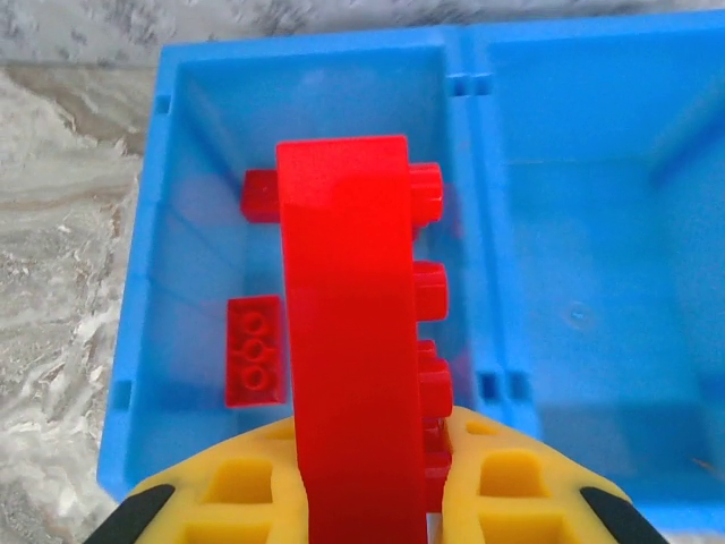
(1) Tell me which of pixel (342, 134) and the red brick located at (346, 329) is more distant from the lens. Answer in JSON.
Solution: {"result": "pixel (342, 134)"}
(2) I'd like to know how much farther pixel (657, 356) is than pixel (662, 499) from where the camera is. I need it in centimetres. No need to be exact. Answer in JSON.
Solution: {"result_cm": 6}
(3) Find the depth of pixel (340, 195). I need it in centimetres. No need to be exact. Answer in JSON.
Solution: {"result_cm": 6}
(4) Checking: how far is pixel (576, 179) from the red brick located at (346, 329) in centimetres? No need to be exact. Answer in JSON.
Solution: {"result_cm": 29}
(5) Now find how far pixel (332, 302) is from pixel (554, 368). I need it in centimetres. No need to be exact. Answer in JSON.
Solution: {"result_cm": 24}
